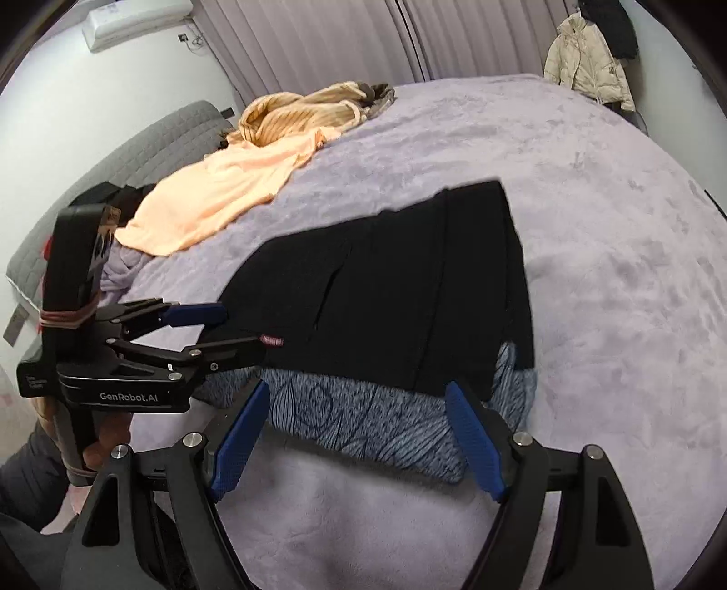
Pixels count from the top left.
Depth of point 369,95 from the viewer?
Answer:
roughly 867 millimetres
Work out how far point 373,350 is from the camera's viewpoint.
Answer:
roughly 162 millimetres
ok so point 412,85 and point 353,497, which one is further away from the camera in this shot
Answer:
point 412,85
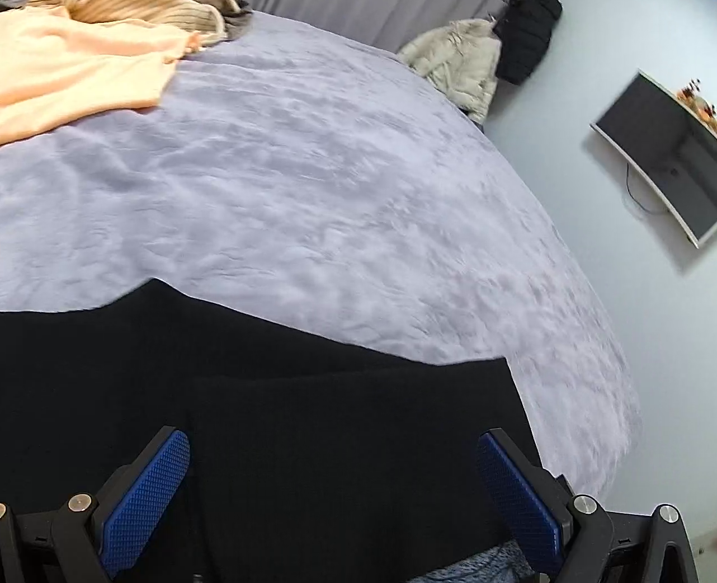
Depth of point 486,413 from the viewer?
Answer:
roughly 223 millimetres
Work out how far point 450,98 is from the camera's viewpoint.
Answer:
roughly 1675 millimetres
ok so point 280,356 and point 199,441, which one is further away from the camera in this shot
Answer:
point 280,356
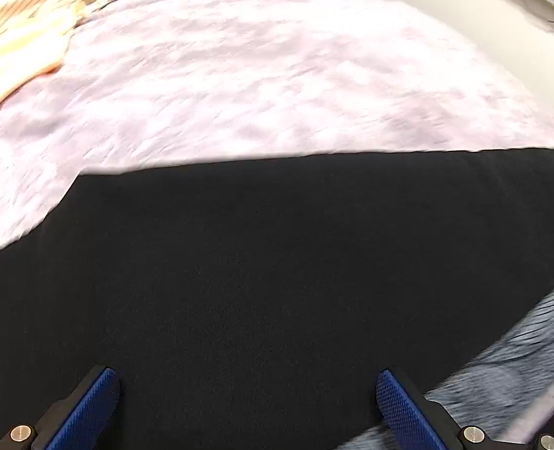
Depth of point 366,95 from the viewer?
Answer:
roughly 269 millimetres
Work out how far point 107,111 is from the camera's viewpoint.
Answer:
roughly 239 millimetres
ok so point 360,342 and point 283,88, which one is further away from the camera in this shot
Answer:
point 283,88
